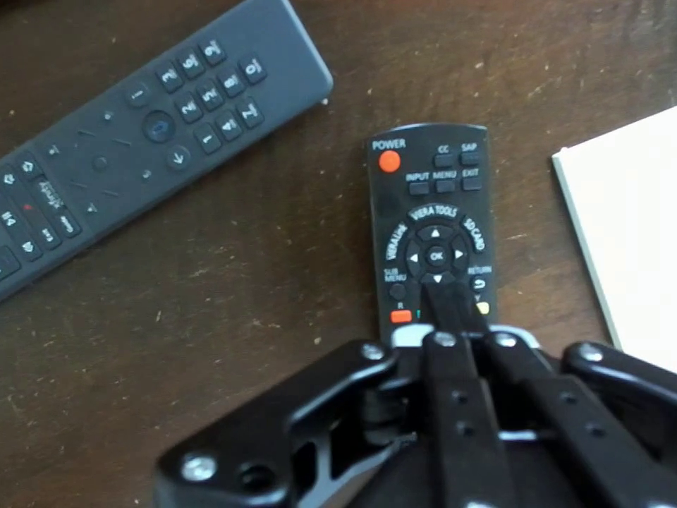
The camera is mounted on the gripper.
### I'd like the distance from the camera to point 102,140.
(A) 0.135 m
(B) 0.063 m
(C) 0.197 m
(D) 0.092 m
C

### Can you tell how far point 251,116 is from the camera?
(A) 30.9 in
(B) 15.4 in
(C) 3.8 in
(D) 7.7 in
D

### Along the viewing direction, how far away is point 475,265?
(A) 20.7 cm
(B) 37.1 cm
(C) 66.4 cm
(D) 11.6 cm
A

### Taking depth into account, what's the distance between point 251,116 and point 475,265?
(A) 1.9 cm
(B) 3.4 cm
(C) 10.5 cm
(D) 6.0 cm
C

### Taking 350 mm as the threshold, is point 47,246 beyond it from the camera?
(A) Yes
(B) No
B

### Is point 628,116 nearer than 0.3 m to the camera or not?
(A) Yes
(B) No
A

